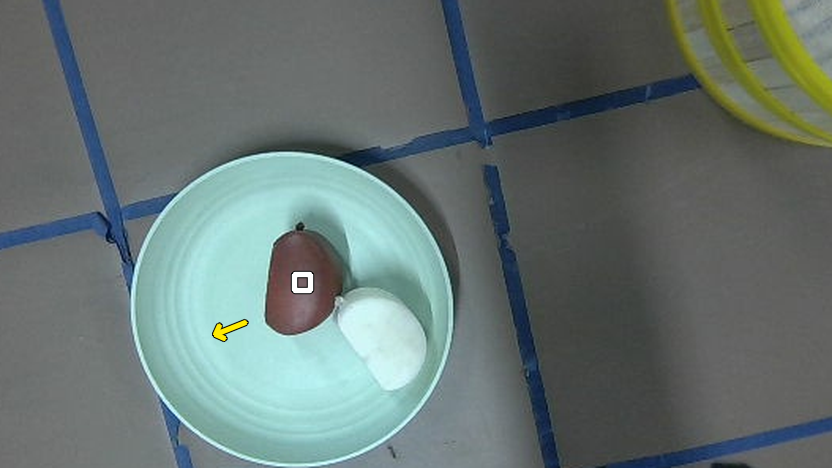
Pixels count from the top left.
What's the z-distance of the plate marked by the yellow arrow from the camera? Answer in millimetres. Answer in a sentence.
The plate marked by the yellow arrow is at a depth of 479 mm.
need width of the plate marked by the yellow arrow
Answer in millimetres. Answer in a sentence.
Measured across, the plate marked by the yellow arrow comes to 201 mm.
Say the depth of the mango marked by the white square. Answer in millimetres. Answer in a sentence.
From the viewpoint of this photo, the mango marked by the white square is 432 mm away.
